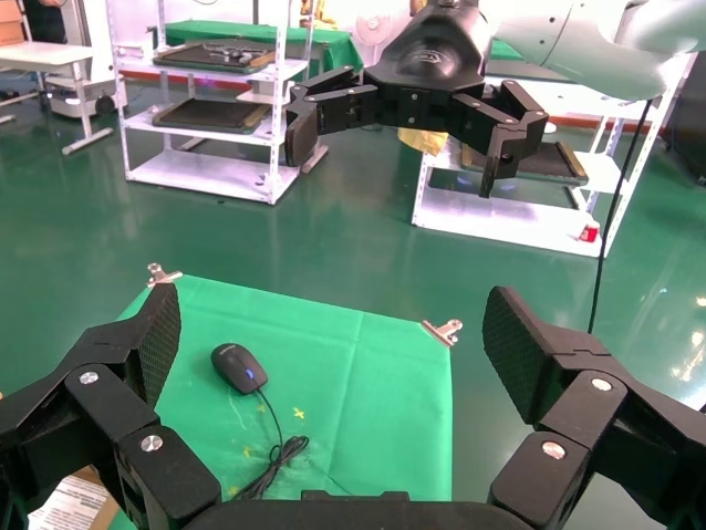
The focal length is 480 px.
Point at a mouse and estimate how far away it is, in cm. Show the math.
Position in the image: (237, 366)
Edge pixels: (221, 346), (255, 390)
Apparent span = √((255 − 221)² + (390 − 346)²) = 56 px
Physical span ≈ 8.6 cm
Distance = focal length × physical span ÷ apparent span = 480 × 8.6 ÷ 56 = 73.7 cm
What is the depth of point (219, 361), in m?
0.74
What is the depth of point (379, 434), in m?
0.69
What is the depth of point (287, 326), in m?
0.87
